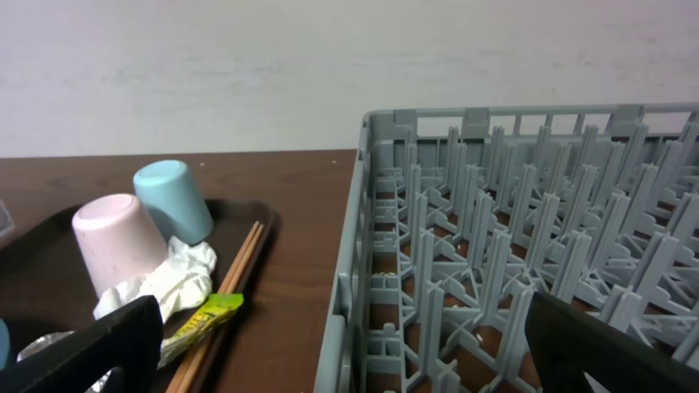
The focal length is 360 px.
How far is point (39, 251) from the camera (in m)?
0.410
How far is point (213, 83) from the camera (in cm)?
57.8
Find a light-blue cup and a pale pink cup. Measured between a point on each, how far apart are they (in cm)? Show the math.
Light-blue cup: at (168, 192), depth ≈ 37.0 cm
Pale pink cup: at (122, 245), depth ≈ 31.0 cm
Offset in the image plane ≈ 4.8 cm
Depth offset = 37.0 - 31.0 = 6.0 cm
Total distance = √(offset in the image plane² + depth offset²) = √(4.8² + 6.0²) = 7.7 cm
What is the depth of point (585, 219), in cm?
37.5
